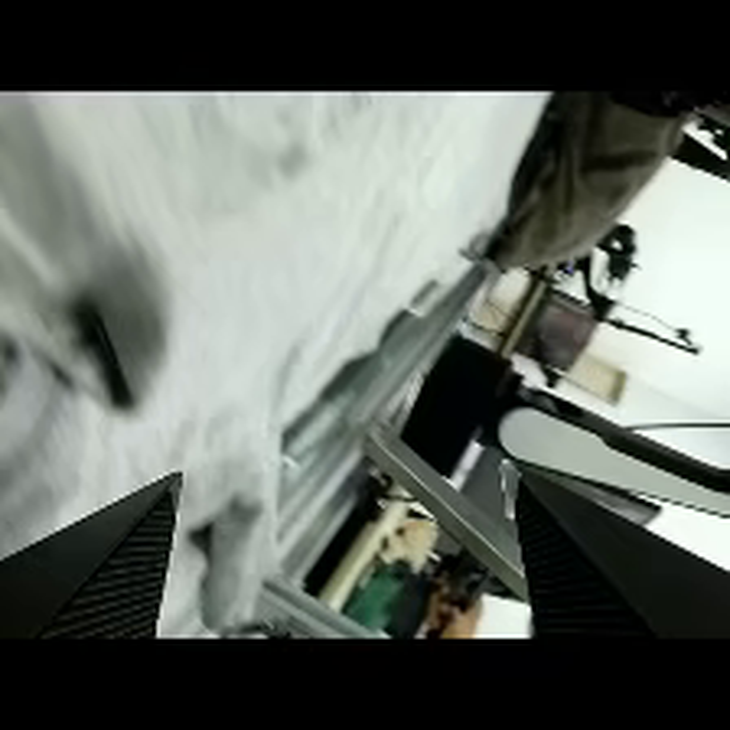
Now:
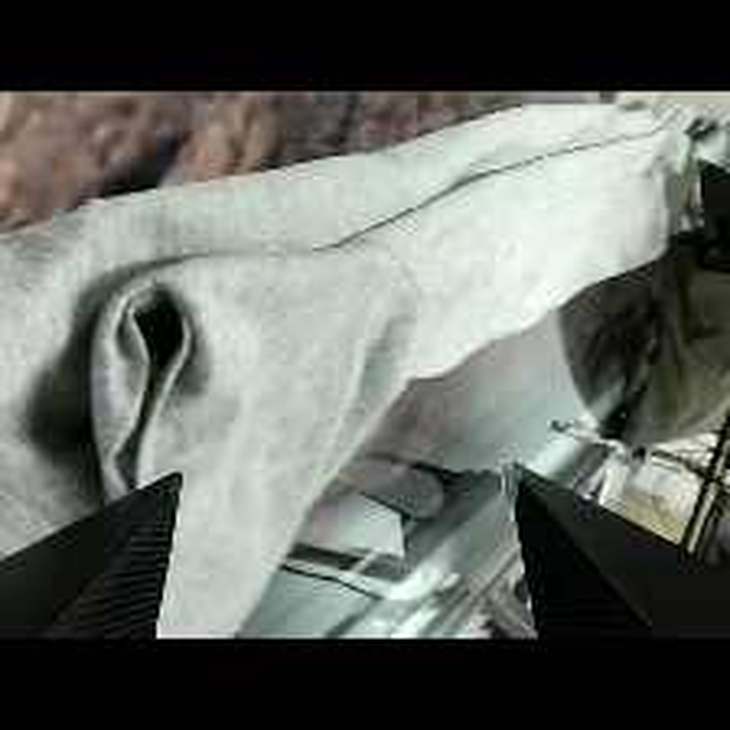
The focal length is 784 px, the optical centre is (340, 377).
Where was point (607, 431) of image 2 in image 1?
[483, 252]
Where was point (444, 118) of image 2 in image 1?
out of view
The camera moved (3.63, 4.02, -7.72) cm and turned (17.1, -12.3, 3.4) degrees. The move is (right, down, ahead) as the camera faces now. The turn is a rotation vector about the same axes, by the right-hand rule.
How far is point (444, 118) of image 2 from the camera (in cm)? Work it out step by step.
Match in image 1: out of view, so can't triangulate
Depth by eye ≈ 36.4 cm
